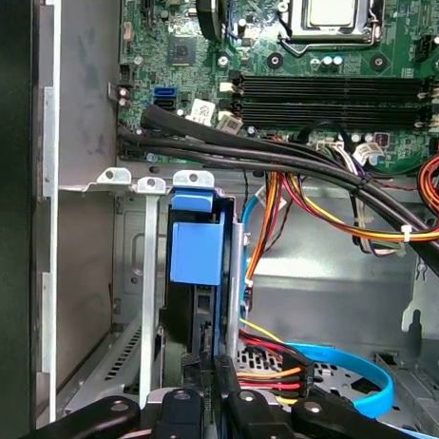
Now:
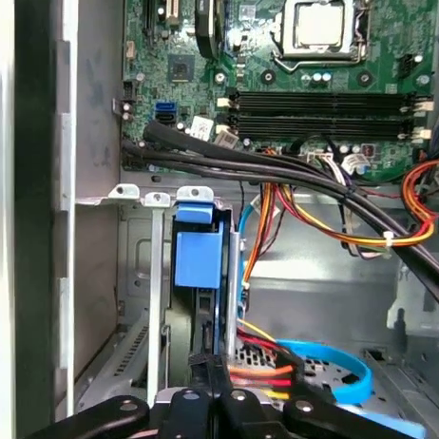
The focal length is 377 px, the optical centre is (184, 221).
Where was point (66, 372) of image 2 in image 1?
[48, 378]
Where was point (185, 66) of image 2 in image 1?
[186, 48]
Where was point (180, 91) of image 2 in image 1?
[180, 76]
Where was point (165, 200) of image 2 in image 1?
[160, 185]
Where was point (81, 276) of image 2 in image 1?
[70, 270]
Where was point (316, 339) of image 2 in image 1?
[324, 342]
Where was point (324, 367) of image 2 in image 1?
[332, 371]
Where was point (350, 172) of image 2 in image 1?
[362, 163]
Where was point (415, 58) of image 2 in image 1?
[435, 39]
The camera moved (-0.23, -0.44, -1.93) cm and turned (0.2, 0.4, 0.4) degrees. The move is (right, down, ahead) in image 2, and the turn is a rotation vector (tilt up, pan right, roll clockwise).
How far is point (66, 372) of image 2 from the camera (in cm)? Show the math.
Same point in image 1: (48, 378)
Lens distortion: small
Without the rotation = (48, 378) rotated by (-0.2, -0.4, -0.4) degrees = (46, 381)
Parallax in x = 46 - 66 = -20 px
Pixels from centre = 46 - 184 = -138 px
Depth = (focal length * move right - pixels from centre * move ahead) / parallax = (377 * (-0.23) - (-138) * (-1.93)) / (-20) = (-86.71 - 266.34) / (-20) = -353.05 / (-20) = 17.7 cm
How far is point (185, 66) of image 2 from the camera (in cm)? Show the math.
Same point in image 1: (186, 48)
Lens distortion: small
Without the rotation = (186, 48) rotated by (-0.2, -0.4, -0.4) degrees = (182, 50)
Parallax in y = 50 - 66 = -16 px
Pixels from centre = 50 - 221 = -171 px
Depth = (focal length * move down - pixels from centre * move ahead) / parallax = (377 * (-0.44) - (-171) * (-1.93)) / (-16) = (-165.88 - 330.03) / (-16) = -495.91 / (-16) = 31.0 cm
